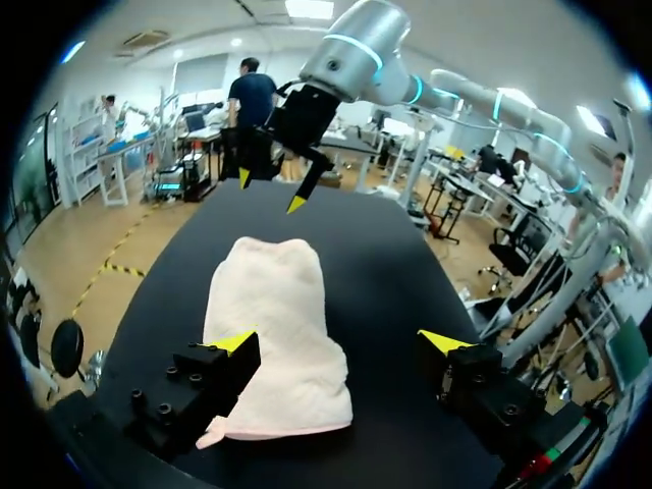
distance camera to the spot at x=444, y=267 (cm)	185
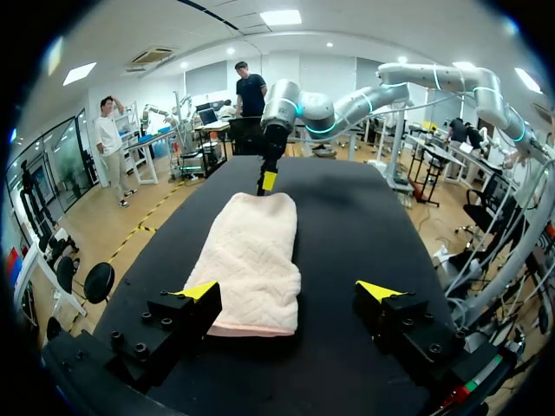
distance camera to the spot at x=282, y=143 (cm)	45
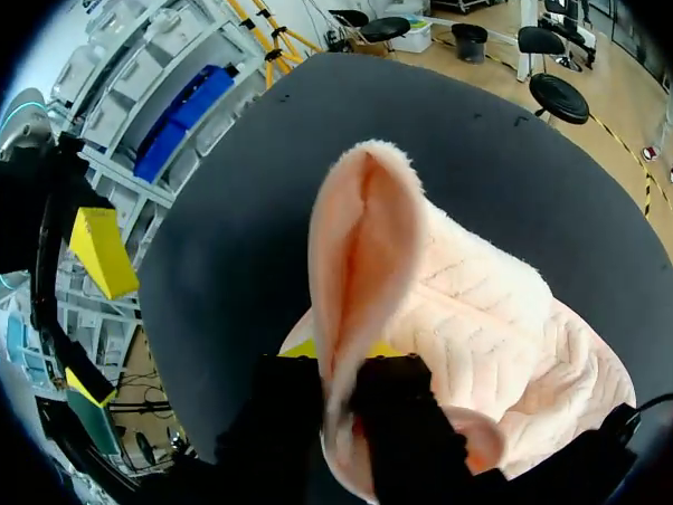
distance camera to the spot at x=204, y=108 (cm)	115
